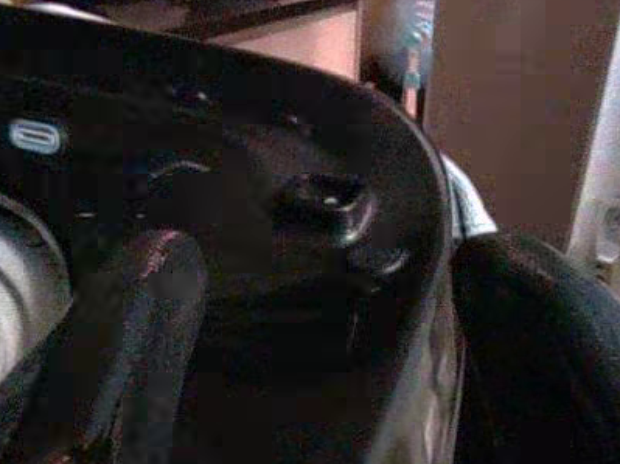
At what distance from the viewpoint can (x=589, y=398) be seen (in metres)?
0.067

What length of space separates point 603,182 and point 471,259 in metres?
0.235

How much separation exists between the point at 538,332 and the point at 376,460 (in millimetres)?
38

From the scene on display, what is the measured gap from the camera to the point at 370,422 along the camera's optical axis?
10.5 cm

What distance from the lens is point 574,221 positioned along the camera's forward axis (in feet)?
1.038

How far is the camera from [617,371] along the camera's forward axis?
2.63 inches

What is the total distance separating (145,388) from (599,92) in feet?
0.906

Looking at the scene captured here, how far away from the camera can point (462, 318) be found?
0.349 feet

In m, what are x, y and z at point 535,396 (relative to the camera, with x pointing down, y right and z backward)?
(0.020, 0.027, -0.078)

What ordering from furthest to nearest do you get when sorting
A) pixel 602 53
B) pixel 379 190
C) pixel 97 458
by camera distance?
pixel 602 53 → pixel 379 190 → pixel 97 458

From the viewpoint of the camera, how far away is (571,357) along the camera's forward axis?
0.232 ft

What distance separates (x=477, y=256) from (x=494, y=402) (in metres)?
0.021

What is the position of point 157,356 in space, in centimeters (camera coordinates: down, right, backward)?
(1.5, -1.9, -7.6)

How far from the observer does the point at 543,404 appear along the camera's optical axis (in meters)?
0.076

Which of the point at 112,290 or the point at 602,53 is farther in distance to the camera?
the point at 602,53

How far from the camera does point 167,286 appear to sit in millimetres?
84

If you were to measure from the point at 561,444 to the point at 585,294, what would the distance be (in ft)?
0.057

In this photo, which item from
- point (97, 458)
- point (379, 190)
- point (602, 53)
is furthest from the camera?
point (602, 53)

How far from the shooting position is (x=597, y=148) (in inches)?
11.67

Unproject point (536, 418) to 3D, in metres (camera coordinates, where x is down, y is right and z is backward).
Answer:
(0.022, 0.027, -0.078)

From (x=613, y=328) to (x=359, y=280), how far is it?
101 millimetres

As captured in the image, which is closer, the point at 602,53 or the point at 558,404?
the point at 558,404
